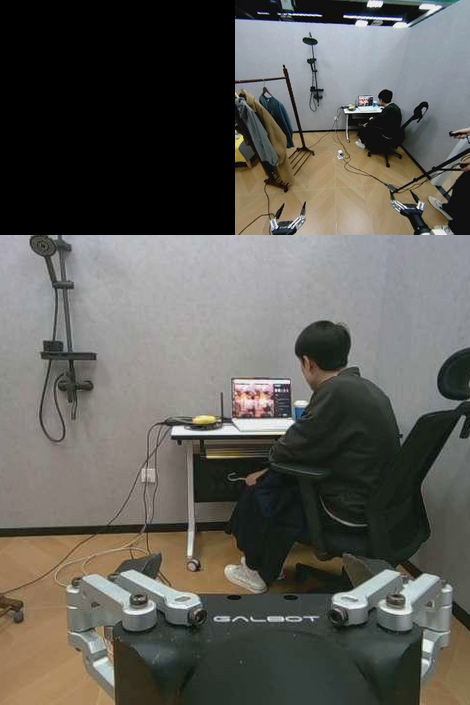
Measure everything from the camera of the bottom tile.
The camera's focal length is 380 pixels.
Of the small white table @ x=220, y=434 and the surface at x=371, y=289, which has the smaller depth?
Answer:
small white table @ x=220, y=434
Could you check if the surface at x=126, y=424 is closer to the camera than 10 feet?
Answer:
yes
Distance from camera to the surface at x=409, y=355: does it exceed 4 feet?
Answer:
yes
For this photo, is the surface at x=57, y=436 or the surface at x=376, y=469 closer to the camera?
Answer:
surface at x=376, y=469
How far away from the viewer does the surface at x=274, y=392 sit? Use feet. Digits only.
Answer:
7.1
